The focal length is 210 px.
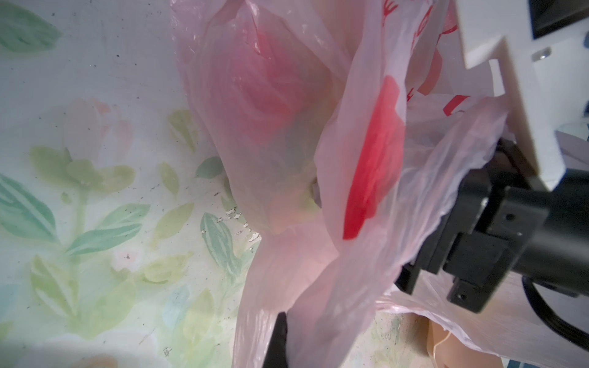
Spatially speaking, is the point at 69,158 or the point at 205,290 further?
the point at 205,290

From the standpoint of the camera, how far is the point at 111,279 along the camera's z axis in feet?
0.497

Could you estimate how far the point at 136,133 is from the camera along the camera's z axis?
0.156m

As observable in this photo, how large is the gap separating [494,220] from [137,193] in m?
0.215

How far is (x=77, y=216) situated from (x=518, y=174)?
0.256 m

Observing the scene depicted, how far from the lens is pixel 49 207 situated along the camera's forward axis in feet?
0.444

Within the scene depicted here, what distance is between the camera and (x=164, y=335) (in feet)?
0.556

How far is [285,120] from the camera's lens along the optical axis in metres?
0.198

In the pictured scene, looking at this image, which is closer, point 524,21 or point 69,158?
point 524,21

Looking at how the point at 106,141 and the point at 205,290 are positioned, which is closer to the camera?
the point at 106,141

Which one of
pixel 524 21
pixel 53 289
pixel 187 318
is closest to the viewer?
pixel 524 21

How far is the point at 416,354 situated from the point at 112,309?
1.456 feet

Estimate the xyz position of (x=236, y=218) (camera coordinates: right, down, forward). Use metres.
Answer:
(-0.056, 0.031, 0.193)

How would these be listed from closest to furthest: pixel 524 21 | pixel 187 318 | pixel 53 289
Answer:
pixel 524 21
pixel 53 289
pixel 187 318

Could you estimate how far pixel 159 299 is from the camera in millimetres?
167

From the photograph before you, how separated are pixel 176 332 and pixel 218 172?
0.141m

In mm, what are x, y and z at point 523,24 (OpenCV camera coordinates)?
(77, -50, 78)

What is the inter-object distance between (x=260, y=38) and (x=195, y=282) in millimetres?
208

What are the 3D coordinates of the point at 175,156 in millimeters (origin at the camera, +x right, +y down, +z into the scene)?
(-98, -20, 168)

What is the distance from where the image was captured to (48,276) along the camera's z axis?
0.444 feet

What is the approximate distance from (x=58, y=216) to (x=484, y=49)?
25.1 cm

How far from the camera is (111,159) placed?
5.90 inches

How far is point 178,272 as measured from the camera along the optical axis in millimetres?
172
